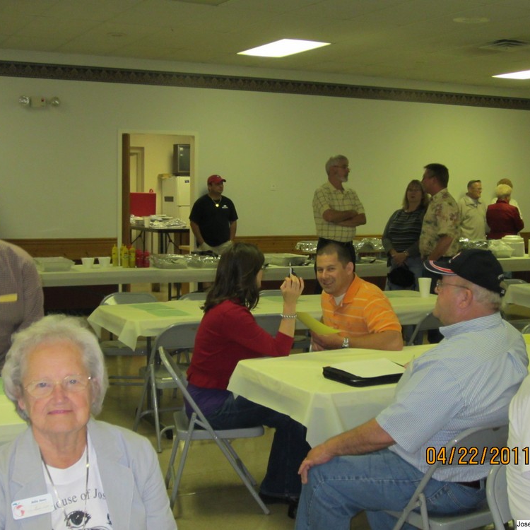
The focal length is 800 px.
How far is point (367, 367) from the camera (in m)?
3.268
